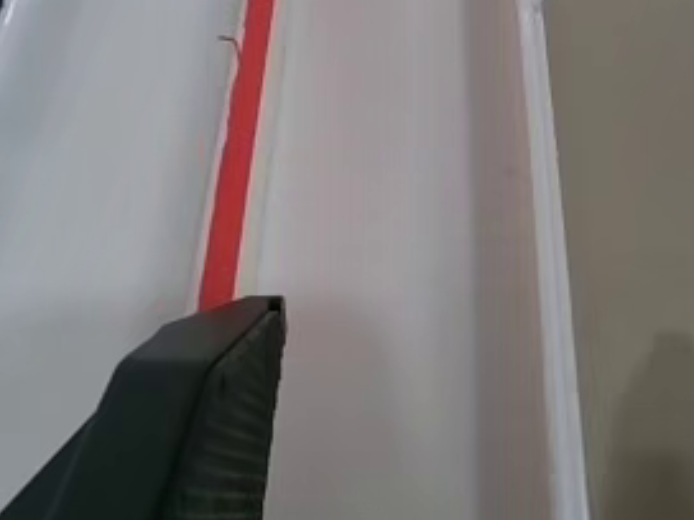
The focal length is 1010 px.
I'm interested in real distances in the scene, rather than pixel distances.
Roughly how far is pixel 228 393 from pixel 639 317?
61 mm

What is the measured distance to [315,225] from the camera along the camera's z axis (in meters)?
0.139

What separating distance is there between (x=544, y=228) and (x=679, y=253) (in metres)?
0.026

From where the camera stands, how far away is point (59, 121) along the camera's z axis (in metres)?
0.160

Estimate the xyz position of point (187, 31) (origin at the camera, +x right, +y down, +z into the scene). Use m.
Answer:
(-0.026, -0.037, 0.168)

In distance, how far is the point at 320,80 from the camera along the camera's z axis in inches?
6.16

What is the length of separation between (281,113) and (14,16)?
56 millimetres

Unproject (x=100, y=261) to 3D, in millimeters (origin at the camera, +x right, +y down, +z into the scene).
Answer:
(-33, 0, 141)

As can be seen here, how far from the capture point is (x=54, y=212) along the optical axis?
148mm

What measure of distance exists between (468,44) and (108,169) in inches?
2.25

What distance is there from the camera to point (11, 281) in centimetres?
14.1

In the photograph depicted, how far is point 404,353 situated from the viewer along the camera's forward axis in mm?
124

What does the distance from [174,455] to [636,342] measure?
0.067 meters

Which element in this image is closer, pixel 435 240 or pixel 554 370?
pixel 554 370

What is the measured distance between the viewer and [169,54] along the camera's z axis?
16.5 cm

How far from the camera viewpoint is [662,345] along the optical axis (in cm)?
11.6

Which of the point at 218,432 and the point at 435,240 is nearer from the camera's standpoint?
the point at 218,432

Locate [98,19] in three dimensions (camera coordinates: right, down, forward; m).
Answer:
(-0.041, -0.040, 0.174)

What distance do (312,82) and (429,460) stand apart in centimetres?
6.7

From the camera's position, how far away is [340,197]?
14.1cm
